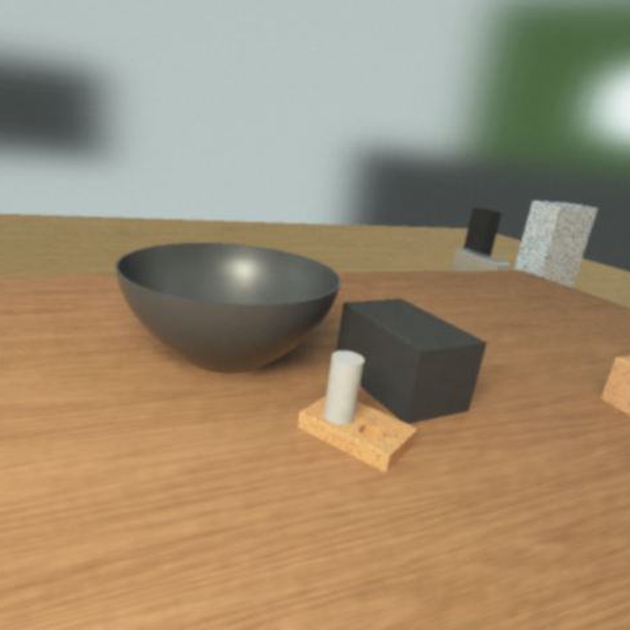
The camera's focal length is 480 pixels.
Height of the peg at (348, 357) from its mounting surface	0.05 meters
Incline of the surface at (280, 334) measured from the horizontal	64 degrees
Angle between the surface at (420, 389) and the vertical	1 degree
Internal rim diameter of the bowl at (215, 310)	0.22 meters
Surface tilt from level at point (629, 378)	90 degrees
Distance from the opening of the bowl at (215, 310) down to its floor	0.09 meters
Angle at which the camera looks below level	20 degrees
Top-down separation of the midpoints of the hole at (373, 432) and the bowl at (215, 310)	0.21 meters
